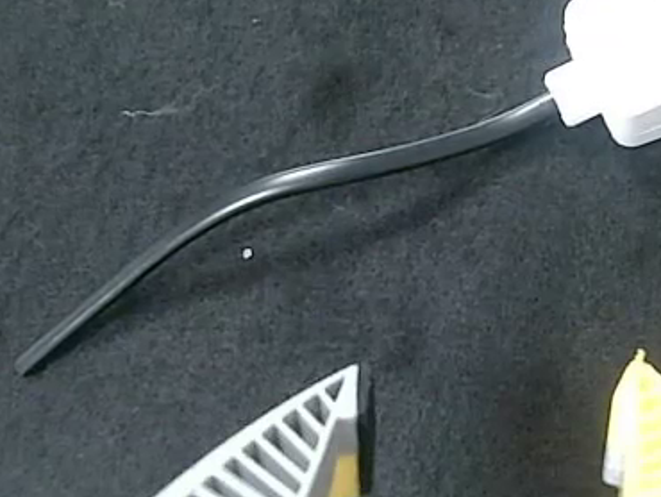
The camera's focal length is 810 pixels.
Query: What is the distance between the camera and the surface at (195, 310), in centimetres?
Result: 18 cm
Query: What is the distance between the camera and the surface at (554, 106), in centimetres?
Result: 17 cm
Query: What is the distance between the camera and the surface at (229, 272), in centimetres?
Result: 18 cm
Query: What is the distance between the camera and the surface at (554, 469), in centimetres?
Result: 15 cm
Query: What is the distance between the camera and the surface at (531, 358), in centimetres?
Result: 15 cm
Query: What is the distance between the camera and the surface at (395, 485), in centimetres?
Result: 16 cm
